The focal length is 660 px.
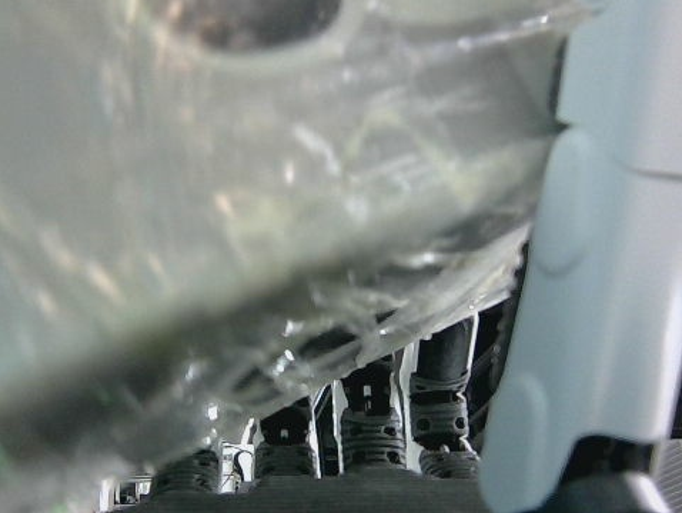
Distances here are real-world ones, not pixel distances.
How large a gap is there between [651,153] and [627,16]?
27 mm

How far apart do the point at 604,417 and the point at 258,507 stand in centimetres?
8.2

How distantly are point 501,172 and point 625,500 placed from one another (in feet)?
0.373

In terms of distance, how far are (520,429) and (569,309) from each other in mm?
27

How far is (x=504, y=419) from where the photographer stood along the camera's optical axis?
0.465 feet

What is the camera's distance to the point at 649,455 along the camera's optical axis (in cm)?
12.7

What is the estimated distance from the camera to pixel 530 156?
0.662 feet

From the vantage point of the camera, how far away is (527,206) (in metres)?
0.207

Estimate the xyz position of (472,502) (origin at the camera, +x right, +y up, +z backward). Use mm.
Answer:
(31, -58, -157)

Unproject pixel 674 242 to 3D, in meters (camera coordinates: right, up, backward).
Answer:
(0.063, 0.003, -0.130)

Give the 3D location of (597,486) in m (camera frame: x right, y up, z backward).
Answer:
(0.045, -0.040, -0.117)

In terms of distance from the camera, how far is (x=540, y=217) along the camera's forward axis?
0.143 m

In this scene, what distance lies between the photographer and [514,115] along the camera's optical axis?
0.209 meters

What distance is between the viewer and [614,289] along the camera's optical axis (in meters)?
0.129

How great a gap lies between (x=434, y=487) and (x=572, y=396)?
56 millimetres

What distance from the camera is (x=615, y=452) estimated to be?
0.416 ft

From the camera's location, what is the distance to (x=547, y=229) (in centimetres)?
14.0

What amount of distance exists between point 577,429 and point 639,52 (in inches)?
2.84
